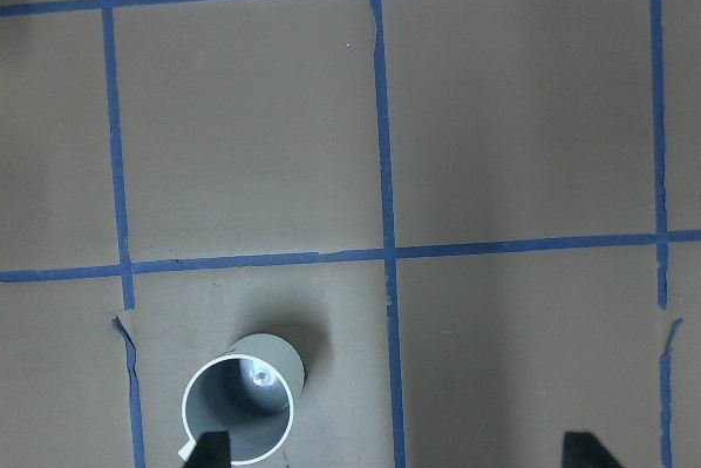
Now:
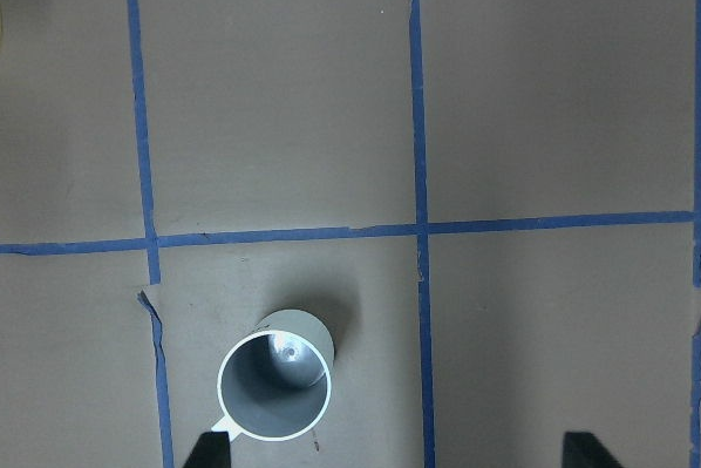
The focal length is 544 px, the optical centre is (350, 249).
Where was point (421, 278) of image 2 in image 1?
[389, 302]
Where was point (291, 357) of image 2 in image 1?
[262, 380]
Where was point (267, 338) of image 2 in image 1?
[238, 362]
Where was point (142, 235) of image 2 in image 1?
[116, 261]
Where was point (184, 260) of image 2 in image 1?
[157, 286]
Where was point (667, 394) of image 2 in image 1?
[637, 416]
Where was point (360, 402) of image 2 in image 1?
[331, 426]
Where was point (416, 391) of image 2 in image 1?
[387, 414]
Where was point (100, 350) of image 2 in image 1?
[75, 375]
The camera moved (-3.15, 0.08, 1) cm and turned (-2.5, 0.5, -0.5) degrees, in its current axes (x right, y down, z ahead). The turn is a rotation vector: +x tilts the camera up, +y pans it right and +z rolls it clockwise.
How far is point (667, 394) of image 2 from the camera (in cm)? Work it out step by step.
In image 1: (637, 416)
Lens distortion: small
Corrected for the turn = (637, 416) rotated by (2.5, -0.5, 0.5) degrees = (626, 392)
Shift in x = 626 - 667 = -41 px
Pixels from centre = 626 - 350 = 276 px
Depth = (focal length · move right - pixels from centre · move ahead) / shift = (544 · (-3.15) - 276 · 1) / (-41) = (-1713.6 - 276) / (-41) = -1989.6 / (-41) = 48.5 cm
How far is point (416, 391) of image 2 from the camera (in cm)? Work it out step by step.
In image 1: (387, 414)
Lens distortion: small
Corrected for the turn = (387, 414) rotated by (2.5, -0.5, 0.5) degrees = (380, 389)
Shift in x = 380 - 416 = -36 px
Pixels from centre = 380 - 350 = 30 px
Depth = (focal length · move right - pixels from centre · move ahead) / shift = (544 · (-3.15) - 30 · 1) / (-36) = (-1713.6 - 30) / (-36) = -1743.6 / (-36) = 48.4 cm
